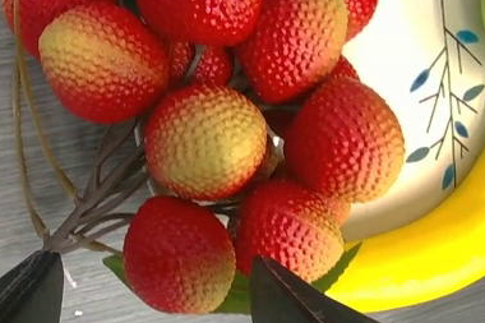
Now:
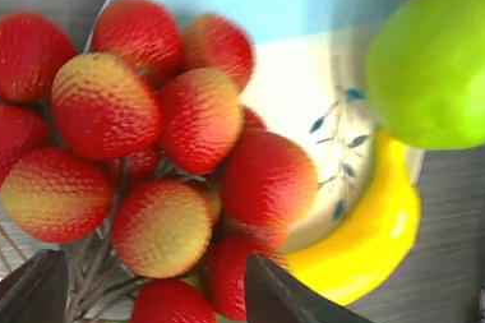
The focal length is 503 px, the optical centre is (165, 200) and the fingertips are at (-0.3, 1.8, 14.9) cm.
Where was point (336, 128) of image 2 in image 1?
[443, 81]
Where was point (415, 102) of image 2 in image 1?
out of view
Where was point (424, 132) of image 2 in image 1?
out of view
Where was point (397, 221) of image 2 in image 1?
out of view
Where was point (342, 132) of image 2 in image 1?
[451, 84]
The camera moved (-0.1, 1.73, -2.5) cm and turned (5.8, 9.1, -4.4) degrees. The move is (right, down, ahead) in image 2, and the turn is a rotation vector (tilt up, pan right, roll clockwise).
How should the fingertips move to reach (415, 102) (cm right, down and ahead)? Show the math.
Same point in image 1: out of view, so can't triangulate
Depth ≈ 22.8 cm
Right of the camera = (x − centre x) × depth / focal length = (415 − 165) × 22.8 / 503 = 11.3 cm
Down from the camera = (y − centre y) × depth / focal length = (102 − 200) × 22.8 / 503 = -4.4 cm
Offset = (right, down, depth) − fingertips = (11.3, -4.4, 22.8) − (-0.3, 1.8, 14.9) = (11.6, -6.2, 7.9) cm
Between the fingers? no
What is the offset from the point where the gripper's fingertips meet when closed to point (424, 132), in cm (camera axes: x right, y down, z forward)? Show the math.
Same point in image 1: out of view, so can't triangulate
Depth ≈ 23.7 cm
Right of the camera = (x − centre x) × depth / focal length = (424 − 165) × 23.7 / 503 = 12.2 cm
Down from the camera = (y − centre y) × depth / focal length = (132 − 200) × 23.7 / 503 = -3.2 cm
Offset = (right, down, depth) − fingertips = (12.2, -3.2, 23.7) − (-0.3, 1.8, 14.9) = (12.5, -5.0, 8.8) cm
Between the fingers? no
